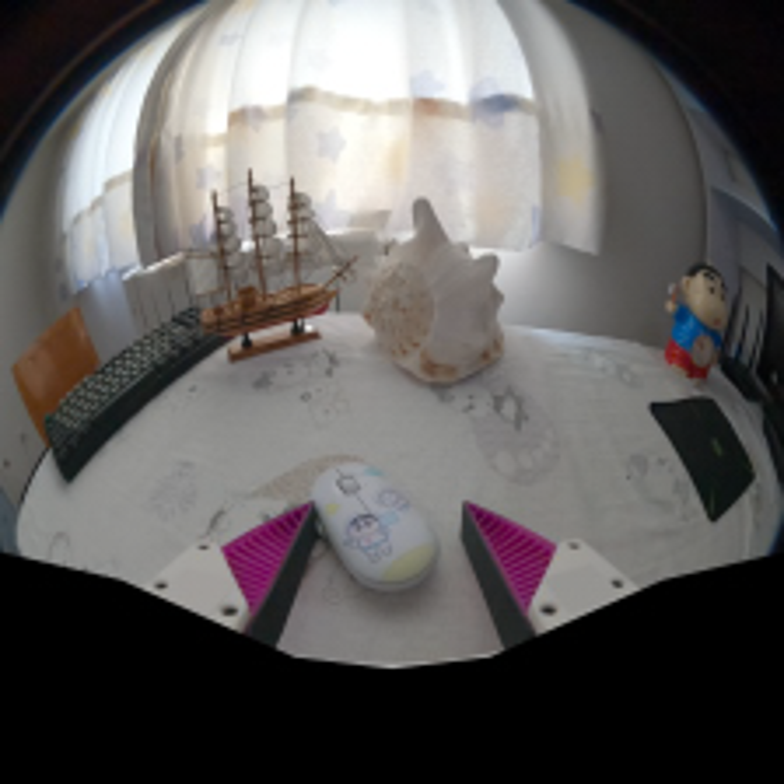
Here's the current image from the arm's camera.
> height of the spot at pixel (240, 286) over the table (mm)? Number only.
98
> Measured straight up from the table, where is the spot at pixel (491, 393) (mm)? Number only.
0
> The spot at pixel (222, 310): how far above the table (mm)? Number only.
74
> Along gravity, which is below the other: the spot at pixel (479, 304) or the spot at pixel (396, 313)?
spot at pixel (396, 313)
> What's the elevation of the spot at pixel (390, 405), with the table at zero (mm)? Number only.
0
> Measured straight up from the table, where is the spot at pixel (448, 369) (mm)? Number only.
16
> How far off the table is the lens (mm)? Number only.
193
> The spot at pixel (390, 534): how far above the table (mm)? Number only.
28
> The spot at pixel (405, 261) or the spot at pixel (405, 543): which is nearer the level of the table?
spot at pixel (405, 543)
